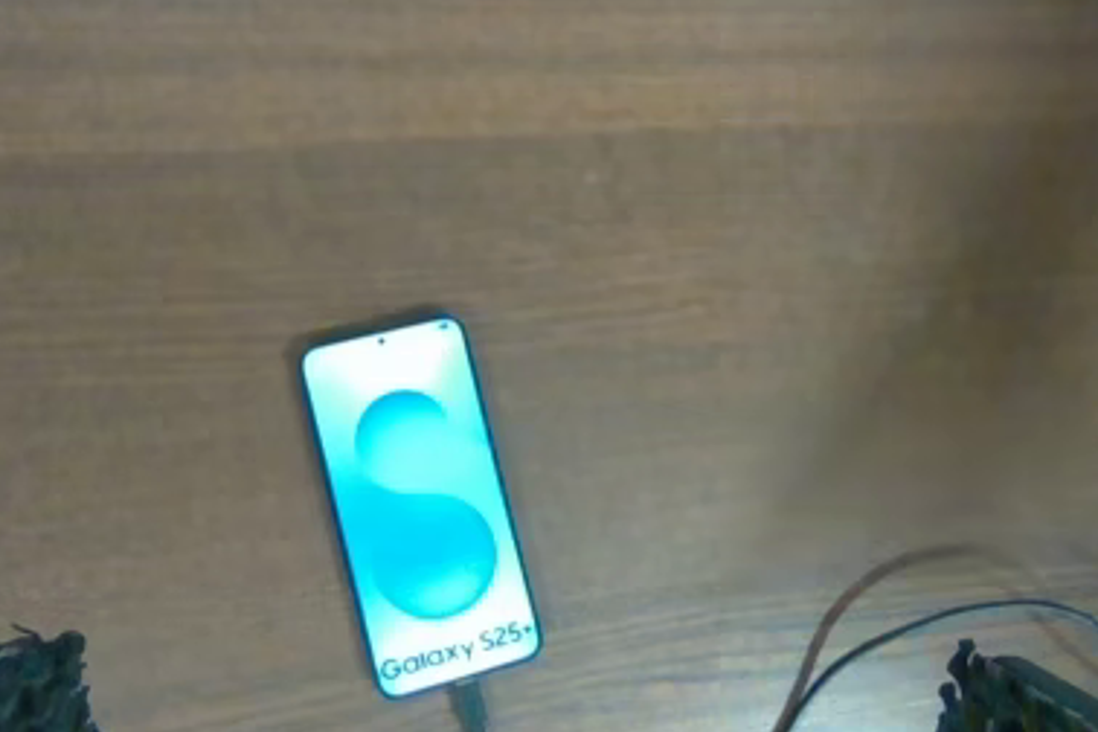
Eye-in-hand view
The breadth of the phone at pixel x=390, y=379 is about 0.074m.
